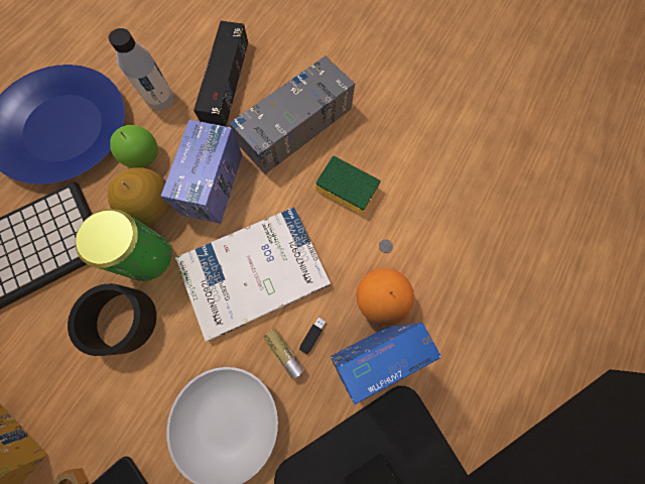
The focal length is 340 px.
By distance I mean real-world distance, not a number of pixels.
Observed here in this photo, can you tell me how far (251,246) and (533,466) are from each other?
0.404 m

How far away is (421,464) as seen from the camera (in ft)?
1.426

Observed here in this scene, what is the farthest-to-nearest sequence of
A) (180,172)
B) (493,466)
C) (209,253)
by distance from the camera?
(209,253)
(180,172)
(493,466)

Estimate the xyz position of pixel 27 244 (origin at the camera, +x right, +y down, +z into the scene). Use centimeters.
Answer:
(-43.5, 0.4, 49.9)

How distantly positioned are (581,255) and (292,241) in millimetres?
445

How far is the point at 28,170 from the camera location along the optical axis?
20.89 inches

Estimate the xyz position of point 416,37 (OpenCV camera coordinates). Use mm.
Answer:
(176, -381, 631)

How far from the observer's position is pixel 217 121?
0.554 metres

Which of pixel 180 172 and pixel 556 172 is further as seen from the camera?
pixel 556 172

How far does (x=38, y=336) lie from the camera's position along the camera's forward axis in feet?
1.569

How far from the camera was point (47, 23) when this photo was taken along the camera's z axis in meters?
0.625

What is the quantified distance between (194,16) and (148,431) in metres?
0.699

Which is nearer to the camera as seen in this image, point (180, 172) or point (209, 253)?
point (180, 172)

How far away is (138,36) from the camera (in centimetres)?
62.1

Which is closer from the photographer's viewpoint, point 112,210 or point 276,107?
point 112,210

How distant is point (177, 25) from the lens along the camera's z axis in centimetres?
62.9

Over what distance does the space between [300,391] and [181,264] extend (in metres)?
0.247

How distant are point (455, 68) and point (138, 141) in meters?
0.551

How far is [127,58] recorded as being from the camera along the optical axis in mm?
482

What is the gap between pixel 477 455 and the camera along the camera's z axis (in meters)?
0.447

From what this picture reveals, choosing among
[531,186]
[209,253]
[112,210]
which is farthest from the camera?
[531,186]

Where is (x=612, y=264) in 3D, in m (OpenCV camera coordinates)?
(0.445, 0.035, 0.520)

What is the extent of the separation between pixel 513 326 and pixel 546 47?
1.711 feet
